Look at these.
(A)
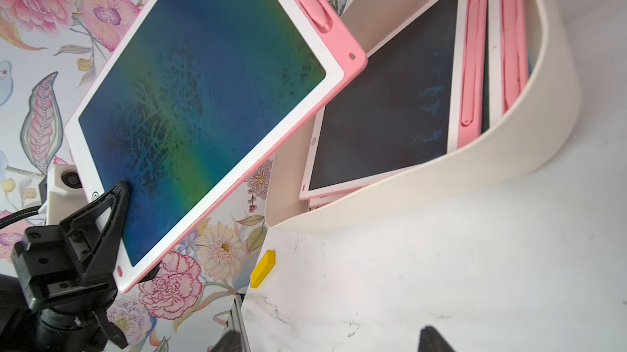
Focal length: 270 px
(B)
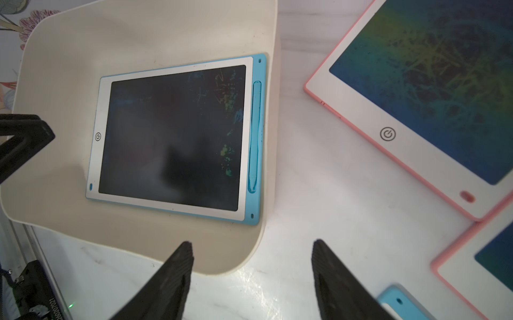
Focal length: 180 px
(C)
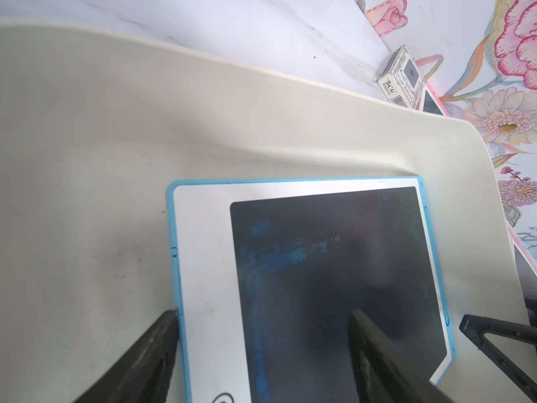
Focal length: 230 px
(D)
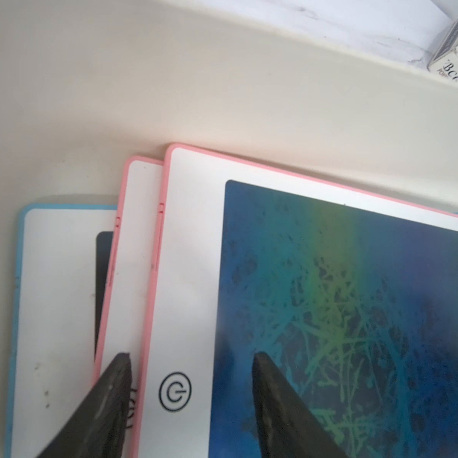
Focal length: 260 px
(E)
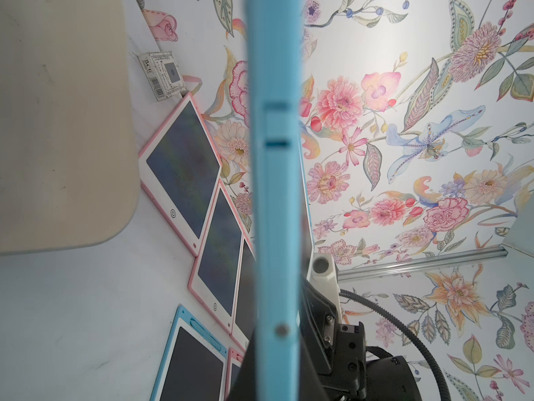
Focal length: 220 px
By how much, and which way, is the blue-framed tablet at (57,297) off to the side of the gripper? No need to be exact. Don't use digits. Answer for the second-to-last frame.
left: two inches
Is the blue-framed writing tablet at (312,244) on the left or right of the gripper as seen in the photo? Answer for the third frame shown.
right
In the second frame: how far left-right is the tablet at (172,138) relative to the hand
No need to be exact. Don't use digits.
left: four inches
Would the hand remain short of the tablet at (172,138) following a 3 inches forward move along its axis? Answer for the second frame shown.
yes
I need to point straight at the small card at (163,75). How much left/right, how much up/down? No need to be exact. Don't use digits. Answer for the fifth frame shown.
left: seven inches and up: three inches
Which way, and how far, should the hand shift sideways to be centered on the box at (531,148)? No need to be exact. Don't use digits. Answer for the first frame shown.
right: five inches
